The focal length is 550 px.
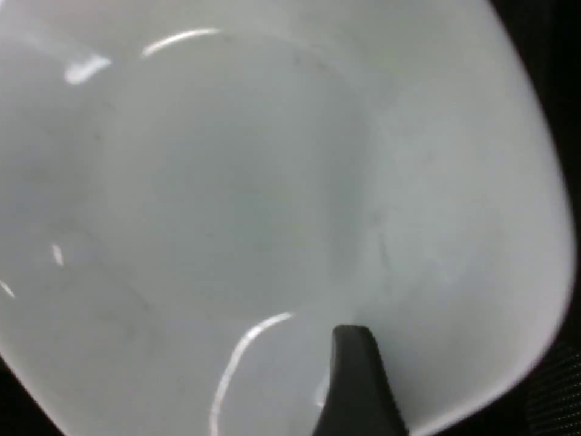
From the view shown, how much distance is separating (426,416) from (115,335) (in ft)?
0.269

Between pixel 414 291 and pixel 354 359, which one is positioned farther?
pixel 414 291

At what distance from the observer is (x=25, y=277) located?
143 mm

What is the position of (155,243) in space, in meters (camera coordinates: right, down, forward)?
(-0.036, 0.007, 0.142)

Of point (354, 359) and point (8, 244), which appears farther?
point (8, 244)

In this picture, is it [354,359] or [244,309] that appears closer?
[354,359]

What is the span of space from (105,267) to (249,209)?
0.141ft

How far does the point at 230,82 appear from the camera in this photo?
0.421 feet

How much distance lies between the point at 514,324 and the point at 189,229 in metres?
0.081

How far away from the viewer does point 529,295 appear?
0.129 meters

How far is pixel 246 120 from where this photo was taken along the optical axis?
131mm

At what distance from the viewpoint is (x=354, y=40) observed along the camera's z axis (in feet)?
0.406

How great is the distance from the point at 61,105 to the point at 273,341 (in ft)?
0.266

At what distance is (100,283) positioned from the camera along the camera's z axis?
14.5cm

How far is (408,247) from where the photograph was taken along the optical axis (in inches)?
5.34

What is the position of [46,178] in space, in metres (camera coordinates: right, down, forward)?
(-0.063, -0.010, 0.139)

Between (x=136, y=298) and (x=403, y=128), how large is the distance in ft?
0.268

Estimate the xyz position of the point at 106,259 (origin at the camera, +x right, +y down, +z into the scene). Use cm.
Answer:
(-4.9, 1.1, 14.4)

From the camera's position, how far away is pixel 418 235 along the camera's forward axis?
13.5cm

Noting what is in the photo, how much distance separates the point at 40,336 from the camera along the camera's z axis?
5.63 inches

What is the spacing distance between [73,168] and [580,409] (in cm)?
12.5
